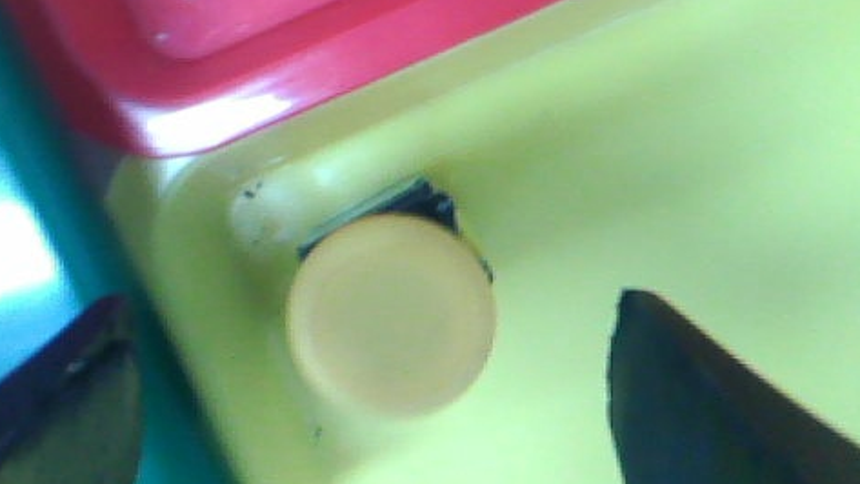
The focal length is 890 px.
The true width of the yellow button is 0.039 m.
Of the yellow tray and the yellow button, the camera is farther from the yellow tray.
